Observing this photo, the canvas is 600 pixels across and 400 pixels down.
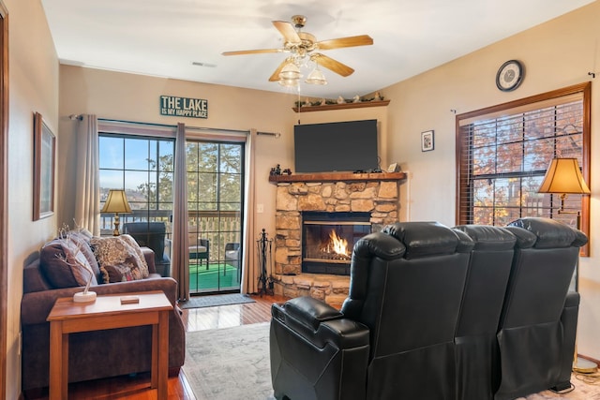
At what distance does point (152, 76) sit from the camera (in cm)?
504

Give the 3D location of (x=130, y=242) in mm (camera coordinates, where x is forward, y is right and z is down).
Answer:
(3863, -1649, 411)

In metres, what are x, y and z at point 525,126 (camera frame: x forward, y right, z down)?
(3.80, 2.16, -0.70)

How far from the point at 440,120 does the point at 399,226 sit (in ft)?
10.5

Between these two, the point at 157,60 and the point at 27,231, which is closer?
the point at 27,231

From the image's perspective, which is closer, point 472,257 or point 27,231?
point 472,257

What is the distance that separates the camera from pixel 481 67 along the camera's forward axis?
417 cm

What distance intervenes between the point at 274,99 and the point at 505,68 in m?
3.03

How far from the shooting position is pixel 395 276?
72.1 inches

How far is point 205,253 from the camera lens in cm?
548

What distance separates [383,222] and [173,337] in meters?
3.25

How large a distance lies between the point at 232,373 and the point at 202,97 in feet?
11.9

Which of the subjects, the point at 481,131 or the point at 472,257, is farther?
the point at 481,131

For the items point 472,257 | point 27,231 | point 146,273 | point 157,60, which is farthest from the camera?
point 157,60

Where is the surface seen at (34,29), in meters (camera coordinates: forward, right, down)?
(2.89, -1.94, -1.24)

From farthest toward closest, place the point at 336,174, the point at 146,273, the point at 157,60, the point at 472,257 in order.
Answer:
the point at 336,174, the point at 157,60, the point at 146,273, the point at 472,257

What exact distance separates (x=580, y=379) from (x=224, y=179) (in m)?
4.40

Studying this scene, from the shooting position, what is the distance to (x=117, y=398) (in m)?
2.58

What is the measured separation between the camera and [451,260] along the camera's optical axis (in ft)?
6.43

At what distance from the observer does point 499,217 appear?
13.4ft

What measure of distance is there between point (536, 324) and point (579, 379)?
0.90 m

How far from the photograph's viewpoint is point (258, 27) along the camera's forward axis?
365cm

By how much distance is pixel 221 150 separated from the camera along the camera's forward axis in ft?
18.2
